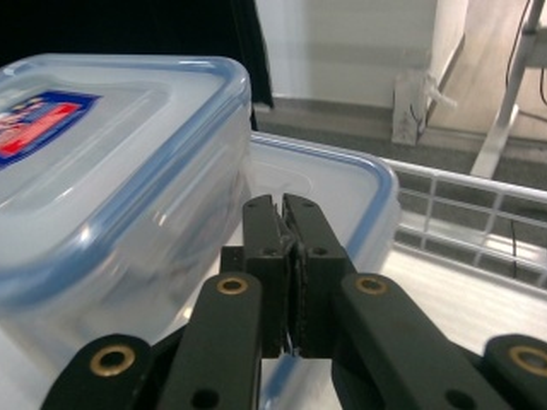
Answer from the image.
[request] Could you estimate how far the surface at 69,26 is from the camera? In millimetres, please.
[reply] 989 mm
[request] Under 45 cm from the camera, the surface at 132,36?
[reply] no
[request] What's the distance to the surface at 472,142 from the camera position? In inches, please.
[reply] 59.6 in
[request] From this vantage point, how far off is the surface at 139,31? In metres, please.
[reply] 1.131 m
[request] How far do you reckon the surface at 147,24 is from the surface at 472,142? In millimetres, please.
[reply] 1273 mm
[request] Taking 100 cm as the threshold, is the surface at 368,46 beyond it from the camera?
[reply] yes
